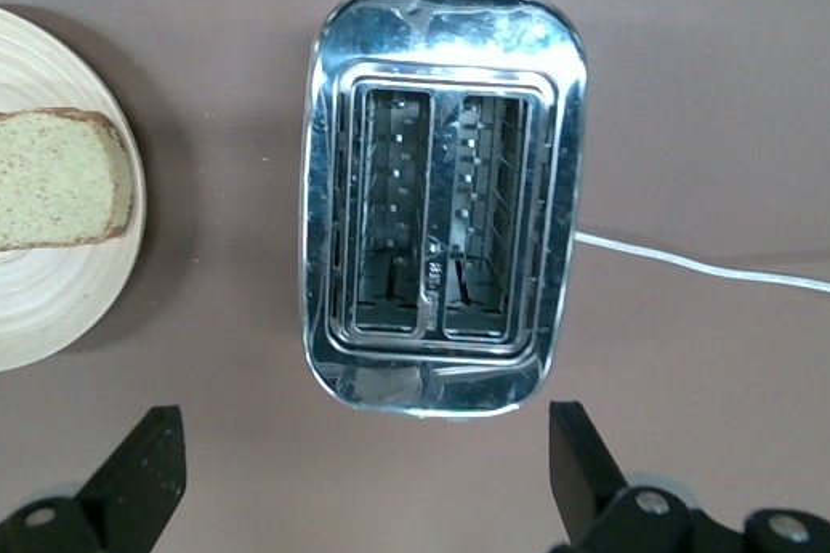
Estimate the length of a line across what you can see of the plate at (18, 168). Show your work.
Real span ~ 28.8 cm
Opposite edges: (18, 18), (18, 366)
Span in pixels = 366 - 18 = 348 px
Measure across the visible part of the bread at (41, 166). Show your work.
Real span ~ 10.9 cm
Opposite edges: (37, 109), (48, 245)
Span in pixels = sqrt((48 - 37)**2 + (245 - 109)**2) = 136 px
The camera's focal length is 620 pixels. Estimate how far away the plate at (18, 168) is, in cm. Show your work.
Distance from the camera = focal length * real span / span in pixels = 620 * 28.8 / 348 = 51.3 cm
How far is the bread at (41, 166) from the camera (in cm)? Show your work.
Distance from the camera = focal length * real span / span in pixels = 620 * 10.9 / 136 = 49.7 cm
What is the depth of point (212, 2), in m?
0.497
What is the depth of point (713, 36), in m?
0.498
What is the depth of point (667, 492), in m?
0.106
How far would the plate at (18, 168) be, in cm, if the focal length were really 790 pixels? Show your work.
Distance from the camera = focal length * real span / span in pixels = 790 * 28.8 / 348 = 65.4 cm
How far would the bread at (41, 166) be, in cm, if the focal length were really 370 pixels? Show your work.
Distance from the camera = focal length * real span / span in pixels = 370 * 10.9 / 136 = 29.7 cm
